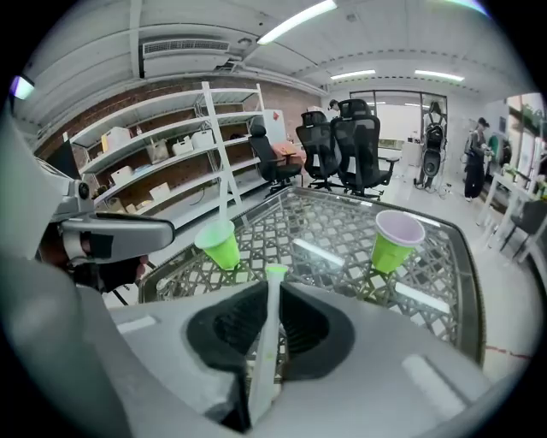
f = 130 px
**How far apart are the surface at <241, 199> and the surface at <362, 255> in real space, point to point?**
roughly 2.3 metres

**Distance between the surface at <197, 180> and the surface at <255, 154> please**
roughly 1.5 metres

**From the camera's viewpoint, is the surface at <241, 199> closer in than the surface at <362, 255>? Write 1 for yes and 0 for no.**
0

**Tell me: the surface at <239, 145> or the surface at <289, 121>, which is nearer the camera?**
the surface at <239, 145>

